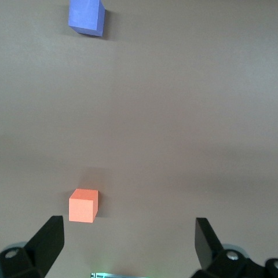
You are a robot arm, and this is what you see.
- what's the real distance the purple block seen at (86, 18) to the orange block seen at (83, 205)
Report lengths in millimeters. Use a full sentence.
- Measured point to point, the purple block seen at (86, 18) and the orange block seen at (83, 205) are 430mm apart.
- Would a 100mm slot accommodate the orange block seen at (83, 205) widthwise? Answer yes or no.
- Yes
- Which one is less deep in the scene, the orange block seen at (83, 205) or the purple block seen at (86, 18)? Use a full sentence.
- Between the orange block seen at (83, 205) and the purple block seen at (86, 18), the lens is nearest to the purple block.
